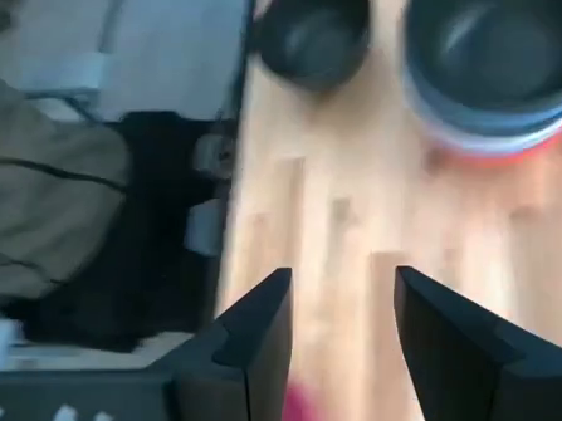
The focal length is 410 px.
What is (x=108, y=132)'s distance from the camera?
927 millimetres

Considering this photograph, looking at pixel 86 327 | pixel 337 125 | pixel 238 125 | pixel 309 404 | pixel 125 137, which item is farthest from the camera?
pixel 125 137

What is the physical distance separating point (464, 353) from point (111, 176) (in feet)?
2.86

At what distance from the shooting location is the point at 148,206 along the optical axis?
883 millimetres

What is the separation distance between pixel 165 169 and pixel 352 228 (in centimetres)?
58.0

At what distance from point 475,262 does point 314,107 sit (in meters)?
0.27

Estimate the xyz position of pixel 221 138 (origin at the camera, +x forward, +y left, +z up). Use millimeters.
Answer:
(529, 74, 91)

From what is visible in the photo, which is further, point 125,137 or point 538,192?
point 125,137

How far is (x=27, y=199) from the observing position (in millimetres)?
714

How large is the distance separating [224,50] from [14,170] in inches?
52.49

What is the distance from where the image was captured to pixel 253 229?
0.51 m

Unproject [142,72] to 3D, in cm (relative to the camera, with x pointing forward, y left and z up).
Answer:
(207.0, 67.7, 68.1)

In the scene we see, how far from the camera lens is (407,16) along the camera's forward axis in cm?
31.7

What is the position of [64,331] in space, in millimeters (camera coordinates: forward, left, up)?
(859, 439, -246)

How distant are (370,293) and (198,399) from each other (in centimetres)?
40.2

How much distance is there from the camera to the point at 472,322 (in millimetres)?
70

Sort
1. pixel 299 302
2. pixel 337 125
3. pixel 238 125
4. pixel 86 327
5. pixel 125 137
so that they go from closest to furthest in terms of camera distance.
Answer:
pixel 299 302 → pixel 337 125 → pixel 238 125 → pixel 86 327 → pixel 125 137

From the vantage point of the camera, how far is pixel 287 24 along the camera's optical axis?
52.0cm

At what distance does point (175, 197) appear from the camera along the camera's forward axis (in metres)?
0.92

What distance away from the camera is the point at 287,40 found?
1.708 ft

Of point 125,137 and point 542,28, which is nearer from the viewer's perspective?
point 542,28

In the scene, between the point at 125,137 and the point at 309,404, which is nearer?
the point at 309,404

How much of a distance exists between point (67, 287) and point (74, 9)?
7.488 ft
